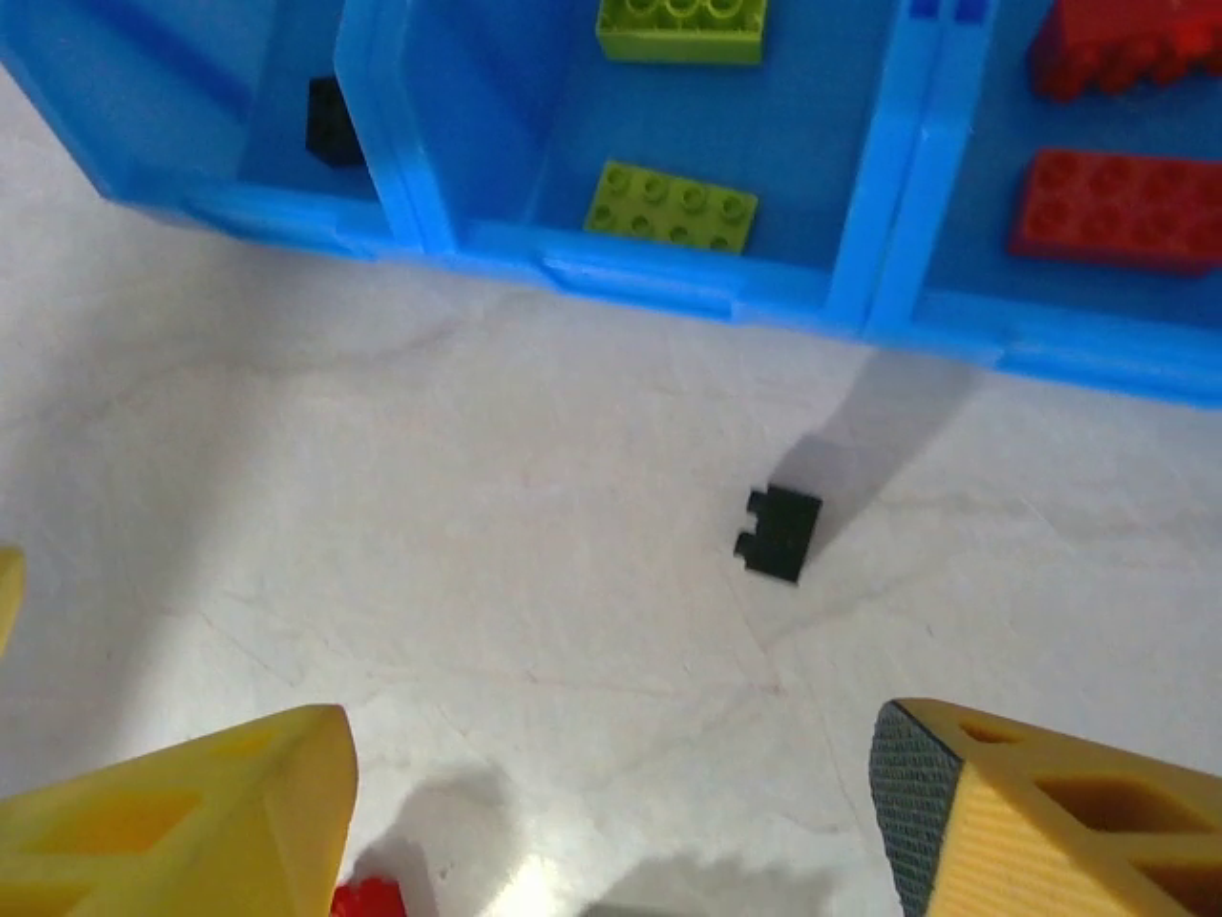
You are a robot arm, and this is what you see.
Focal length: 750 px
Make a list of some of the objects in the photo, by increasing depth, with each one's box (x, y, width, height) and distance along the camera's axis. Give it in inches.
red toy brick: [1008, 149, 214, 128], 9.8 in
black toy brick: [735, 485, 88, 100], 10.2 in
blue plastic bin: [336, 0, 605, 334], 10.7 in
blue plastic bin: [867, 0, 355, 405], 10.9 in
green toy brick: [584, 162, 174, 92], 11.7 in
blue plastic bin: [0, 0, 420, 258], 12.6 in
black toy brick: [306, 76, 61, 92], 12.8 in

